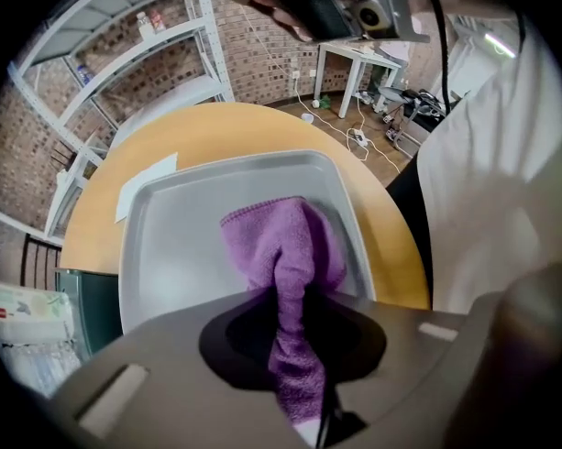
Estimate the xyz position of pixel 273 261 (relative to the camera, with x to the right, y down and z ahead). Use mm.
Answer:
(-5, 26, 95)

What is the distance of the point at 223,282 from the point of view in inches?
4.58

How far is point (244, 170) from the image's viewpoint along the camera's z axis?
0.148 metres

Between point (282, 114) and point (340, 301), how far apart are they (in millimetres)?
287

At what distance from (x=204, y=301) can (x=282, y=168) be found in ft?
0.520

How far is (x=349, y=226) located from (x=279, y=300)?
86mm

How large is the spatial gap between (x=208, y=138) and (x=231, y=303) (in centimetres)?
25.0

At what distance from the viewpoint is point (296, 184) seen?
143 millimetres

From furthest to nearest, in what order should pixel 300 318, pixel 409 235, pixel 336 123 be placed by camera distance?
1. pixel 336 123
2. pixel 409 235
3. pixel 300 318

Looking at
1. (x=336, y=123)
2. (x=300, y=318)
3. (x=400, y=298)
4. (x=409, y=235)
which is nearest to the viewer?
(x=300, y=318)

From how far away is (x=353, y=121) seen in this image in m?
1.249

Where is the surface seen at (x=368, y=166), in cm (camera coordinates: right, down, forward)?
(77.6, -51.8, 104.8)

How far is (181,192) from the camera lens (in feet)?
0.478

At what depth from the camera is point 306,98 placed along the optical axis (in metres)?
1.353

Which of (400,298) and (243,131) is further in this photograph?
(243,131)

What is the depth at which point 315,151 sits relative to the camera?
136 millimetres

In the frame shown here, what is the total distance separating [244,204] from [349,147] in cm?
139.4

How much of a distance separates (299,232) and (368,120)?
2.043 meters

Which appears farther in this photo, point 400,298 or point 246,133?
point 246,133

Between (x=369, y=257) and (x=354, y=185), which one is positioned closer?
(x=369, y=257)

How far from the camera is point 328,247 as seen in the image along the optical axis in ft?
0.338

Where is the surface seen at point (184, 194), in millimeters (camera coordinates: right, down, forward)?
(-115, -35, 145)

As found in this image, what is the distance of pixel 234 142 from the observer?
0.190m
